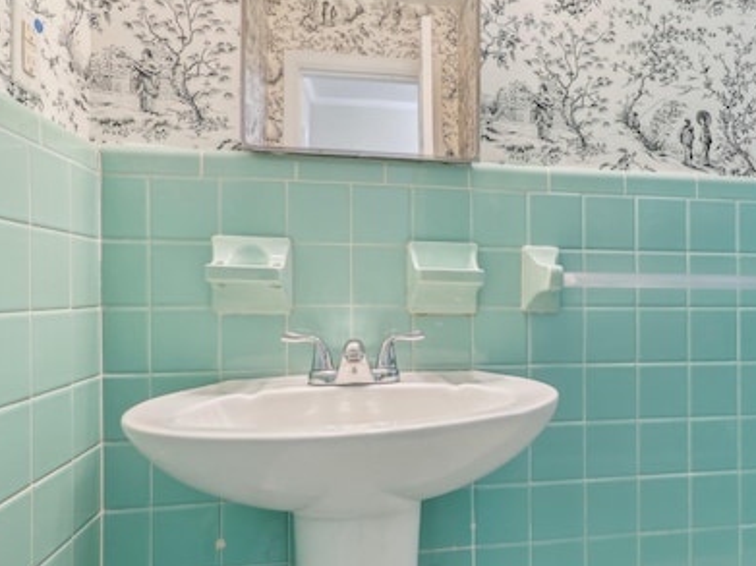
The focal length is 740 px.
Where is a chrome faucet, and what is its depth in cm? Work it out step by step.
Location: (352, 360)
Edges: (281, 340), (424, 335)
Size in pixels = √((424 - 281)² + (340 - 335)²) = 143 px
True size ≈ 21.5 cm
Distance = focal length · true size / size in pixels = 740 · 21.5 / 143 = 111.3 cm
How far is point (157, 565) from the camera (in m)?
1.13
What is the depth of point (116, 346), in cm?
112.3
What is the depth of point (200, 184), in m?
1.15
